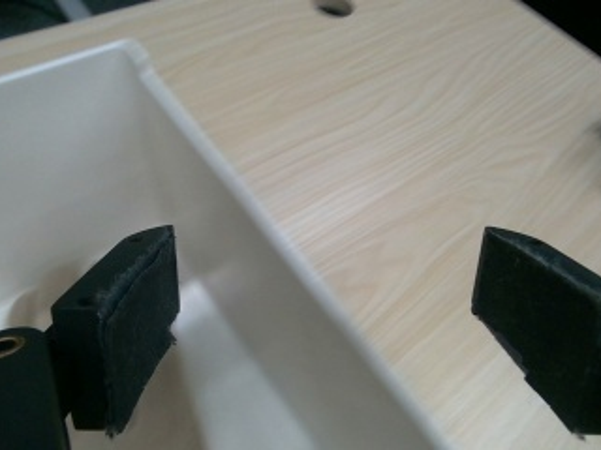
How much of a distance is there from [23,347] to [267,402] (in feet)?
0.677

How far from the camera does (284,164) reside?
338 millimetres

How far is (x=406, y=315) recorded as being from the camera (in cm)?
29.3

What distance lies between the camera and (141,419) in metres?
0.229

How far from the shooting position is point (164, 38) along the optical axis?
1.276ft

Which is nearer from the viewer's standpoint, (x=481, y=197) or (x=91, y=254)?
(x=91, y=254)

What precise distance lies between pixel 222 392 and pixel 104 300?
0.200 m

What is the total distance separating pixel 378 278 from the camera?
30.2 cm

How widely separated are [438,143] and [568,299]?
1.097 ft

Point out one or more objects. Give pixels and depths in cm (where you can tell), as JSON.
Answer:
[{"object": "table", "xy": [419, 141], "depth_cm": 38.0}, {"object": "bin", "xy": [203, 199]}]

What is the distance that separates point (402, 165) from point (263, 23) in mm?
217

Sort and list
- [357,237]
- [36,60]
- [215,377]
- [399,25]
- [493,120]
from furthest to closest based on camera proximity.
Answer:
[399,25] → [493,120] → [36,60] → [357,237] → [215,377]

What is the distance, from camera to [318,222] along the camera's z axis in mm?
316

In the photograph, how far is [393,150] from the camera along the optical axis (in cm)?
36.9

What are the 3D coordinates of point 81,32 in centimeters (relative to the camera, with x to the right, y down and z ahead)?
(-20.5, -18.0, 37.4)

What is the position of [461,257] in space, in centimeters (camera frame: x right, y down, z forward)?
(12.7, 2.6, 32.5)

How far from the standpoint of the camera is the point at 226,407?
24.0cm

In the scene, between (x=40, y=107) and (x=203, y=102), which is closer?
(x=40, y=107)
